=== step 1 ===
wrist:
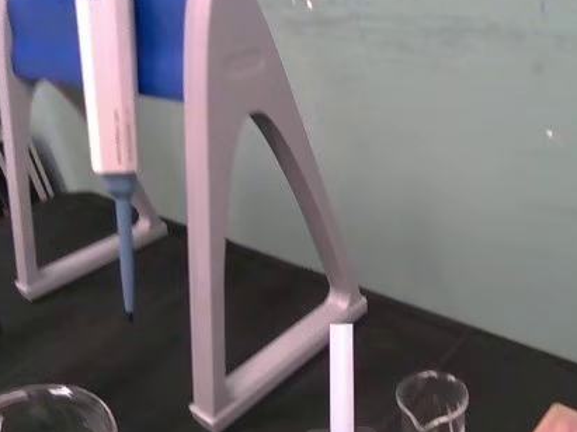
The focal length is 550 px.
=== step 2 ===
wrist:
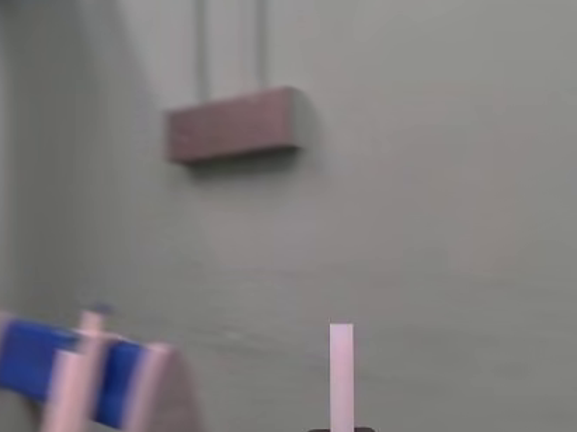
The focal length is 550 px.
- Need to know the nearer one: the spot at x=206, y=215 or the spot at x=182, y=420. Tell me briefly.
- The nearer one is the spot at x=182, y=420.
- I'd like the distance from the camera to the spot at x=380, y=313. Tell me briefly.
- 734 millimeters from the camera.
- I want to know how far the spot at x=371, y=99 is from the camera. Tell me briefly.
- It's 750 millimeters away.
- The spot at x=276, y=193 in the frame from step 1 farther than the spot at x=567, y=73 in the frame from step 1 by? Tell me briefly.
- Something like 396 millimeters.
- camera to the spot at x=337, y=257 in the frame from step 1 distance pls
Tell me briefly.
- The spot at x=337, y=257 in the frame from step 1 sits about 416 millimeters away.
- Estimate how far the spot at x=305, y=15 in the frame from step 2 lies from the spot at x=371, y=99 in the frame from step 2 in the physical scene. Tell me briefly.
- 174 millimeters
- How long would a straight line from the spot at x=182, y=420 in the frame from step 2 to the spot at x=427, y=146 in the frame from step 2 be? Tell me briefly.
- Just about 446 millimeters.
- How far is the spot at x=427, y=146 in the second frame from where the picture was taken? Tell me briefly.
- About 699 millimeters from the camera.
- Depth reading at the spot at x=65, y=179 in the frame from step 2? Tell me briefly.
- Roughly 1203 millimeters.
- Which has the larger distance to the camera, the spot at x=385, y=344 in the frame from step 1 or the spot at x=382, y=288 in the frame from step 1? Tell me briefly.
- It's the spot at x=382, y=288 in the frame from step 1.
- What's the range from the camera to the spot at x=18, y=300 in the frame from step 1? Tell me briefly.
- Roughly 549 millimeters from the viewpoint.
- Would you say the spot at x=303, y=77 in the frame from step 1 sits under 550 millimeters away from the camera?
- No
